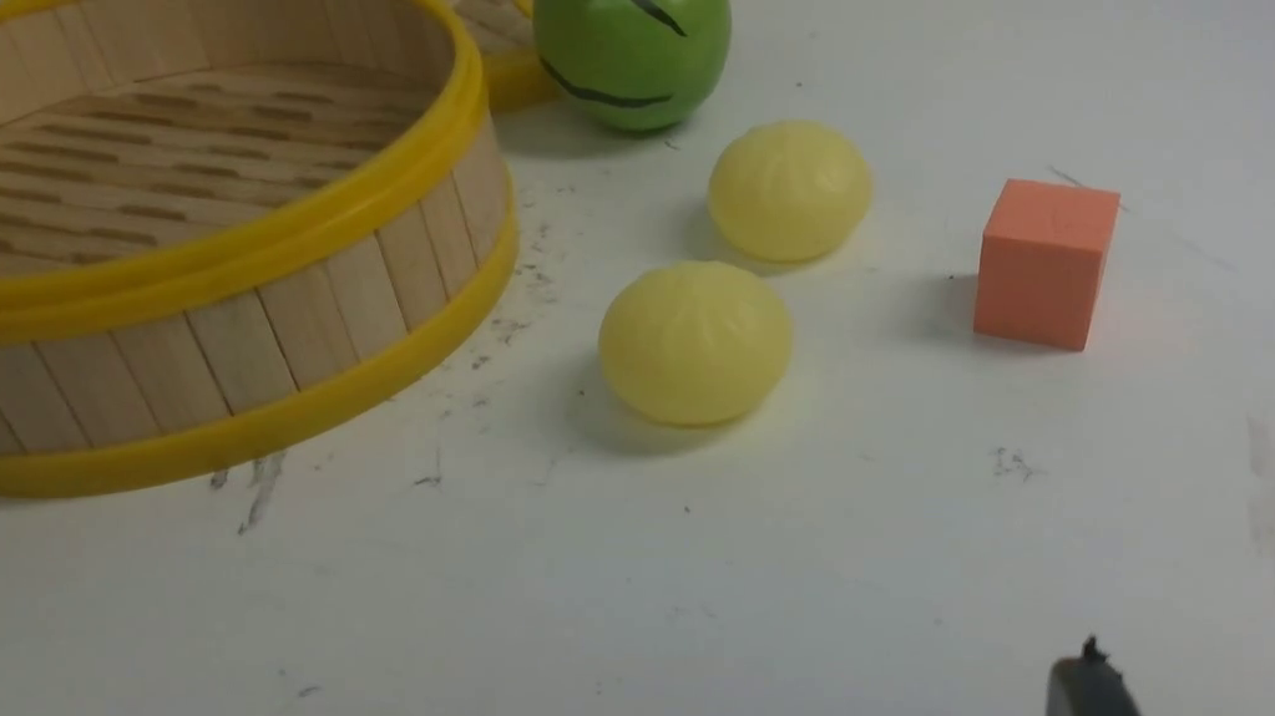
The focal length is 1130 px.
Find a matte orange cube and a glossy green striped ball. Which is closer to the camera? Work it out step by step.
Matte orange cube: pixel (1047, 264), depth ≈ 32.6 cm
Glossy green striped ball: pixel (632, 55), depth ≈ 41.0 cm
Comparison: 32.6 < 41.0
Answer: matte orange cube
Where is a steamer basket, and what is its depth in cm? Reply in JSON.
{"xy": [258, 325], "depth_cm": 30.0}
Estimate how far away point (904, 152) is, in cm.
43.6
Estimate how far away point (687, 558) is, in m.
0.287
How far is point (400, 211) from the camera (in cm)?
31.5
